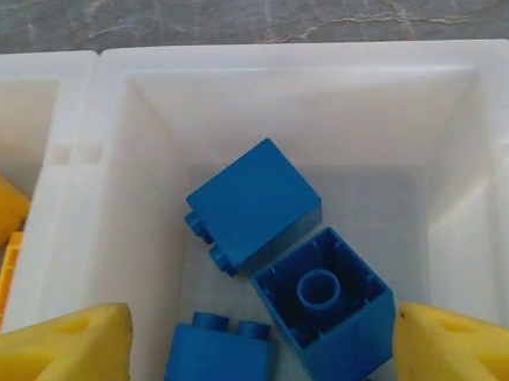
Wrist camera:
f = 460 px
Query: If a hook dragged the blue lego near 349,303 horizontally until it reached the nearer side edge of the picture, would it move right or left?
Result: right
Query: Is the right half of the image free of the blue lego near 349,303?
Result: no
